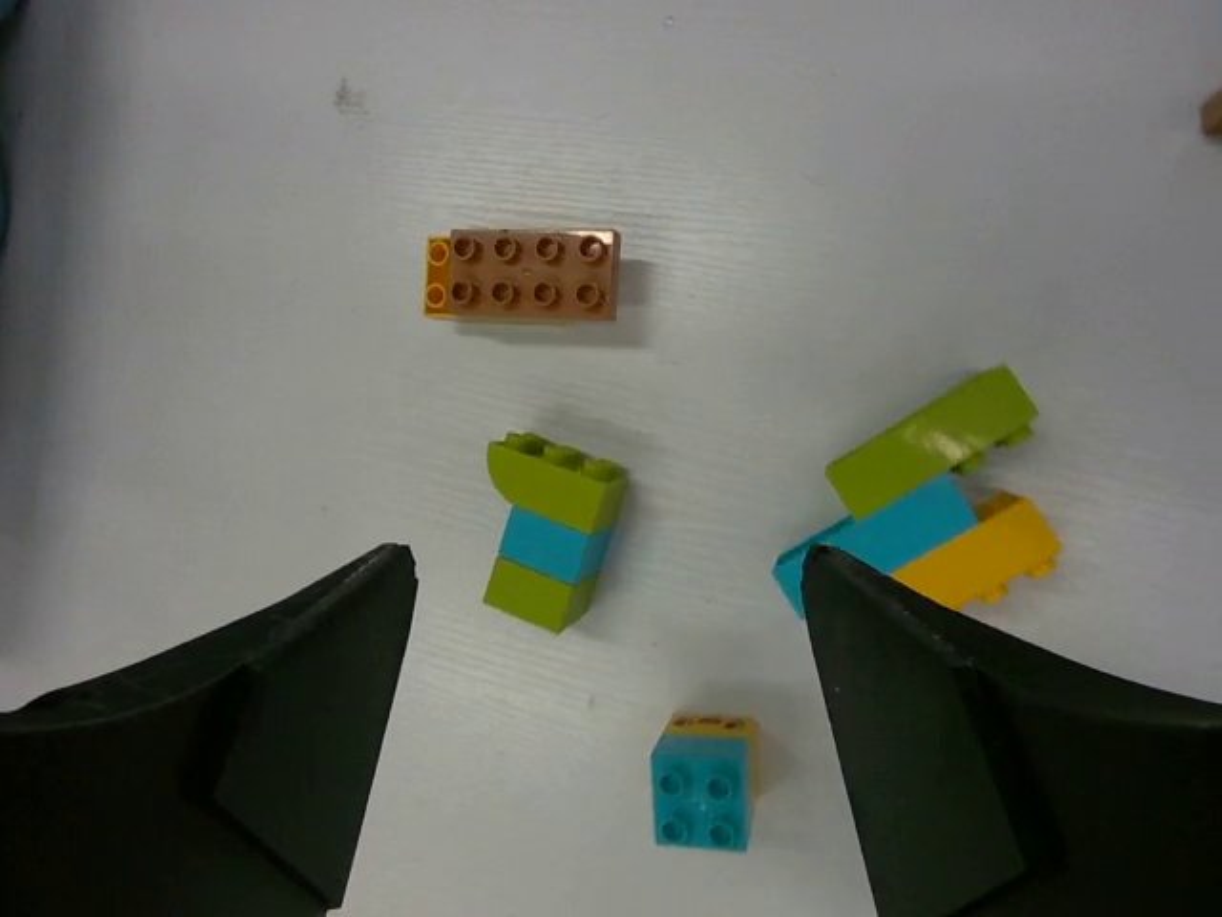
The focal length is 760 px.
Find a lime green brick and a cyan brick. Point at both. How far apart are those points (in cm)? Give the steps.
Lime green brick: pixel (524, 593), depth ≈ 27.2 cm
Cyan brick: pixel (537, 543), depth ≈ 27.0 cm
Gap across the image ≈ 1.9 cm
Depth gap = 27.2 - 27.0 = 0.2 cm
Total distance = √(gap across the image² + depth gap²) = √(1.9² + 0.2²) = 1.9 cm
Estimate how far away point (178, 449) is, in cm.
35.3
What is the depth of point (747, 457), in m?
0.278
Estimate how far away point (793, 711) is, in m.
0.277
